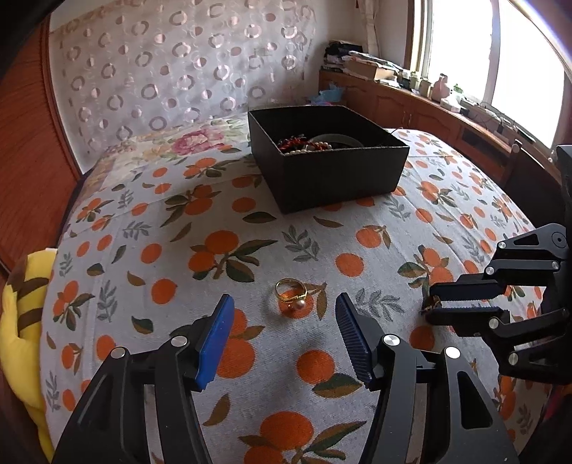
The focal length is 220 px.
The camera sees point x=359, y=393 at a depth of 10cm.
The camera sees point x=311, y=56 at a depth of 153cm.
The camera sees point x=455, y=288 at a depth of 11cm.
